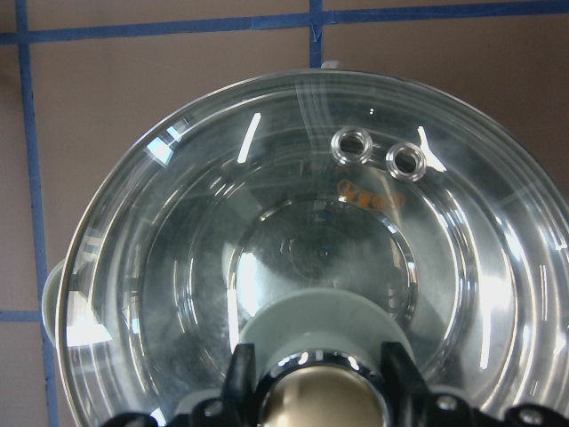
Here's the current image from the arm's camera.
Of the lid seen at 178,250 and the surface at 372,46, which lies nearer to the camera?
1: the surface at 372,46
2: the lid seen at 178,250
2
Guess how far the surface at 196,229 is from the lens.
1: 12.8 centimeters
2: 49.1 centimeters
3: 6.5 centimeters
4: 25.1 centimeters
4
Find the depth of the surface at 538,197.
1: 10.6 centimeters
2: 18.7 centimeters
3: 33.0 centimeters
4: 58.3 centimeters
2
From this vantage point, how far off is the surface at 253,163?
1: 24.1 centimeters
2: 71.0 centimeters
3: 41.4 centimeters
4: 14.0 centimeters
1
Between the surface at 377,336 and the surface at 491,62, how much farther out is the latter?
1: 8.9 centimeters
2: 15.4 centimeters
2
